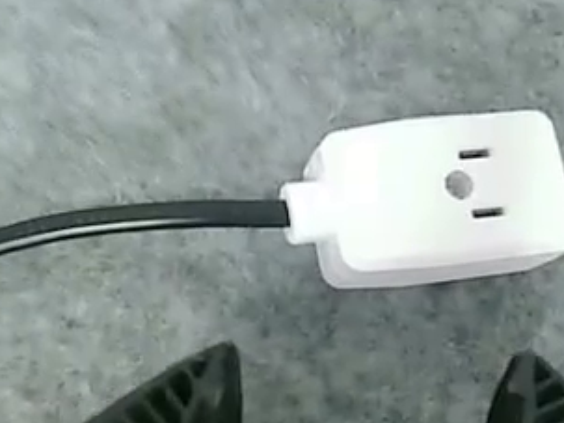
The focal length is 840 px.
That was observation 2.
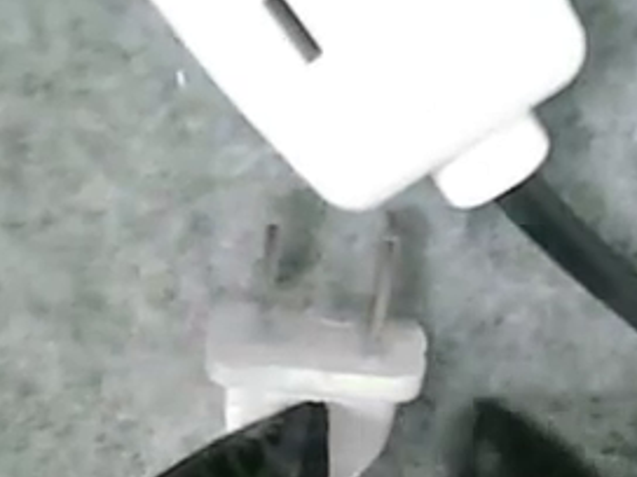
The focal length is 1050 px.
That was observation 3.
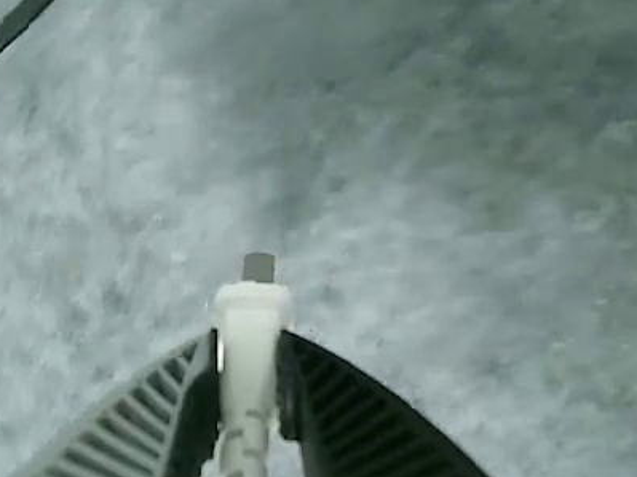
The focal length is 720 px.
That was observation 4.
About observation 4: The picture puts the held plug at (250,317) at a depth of 12.8 cm.
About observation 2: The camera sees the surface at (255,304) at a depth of 16.7 cm.
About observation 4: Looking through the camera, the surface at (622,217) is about 16.8 cm away.
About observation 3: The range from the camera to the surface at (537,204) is 10.8 cm.
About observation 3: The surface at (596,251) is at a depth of 11.0 cm.
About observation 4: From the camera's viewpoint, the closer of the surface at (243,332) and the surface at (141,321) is the surface at (243,332).
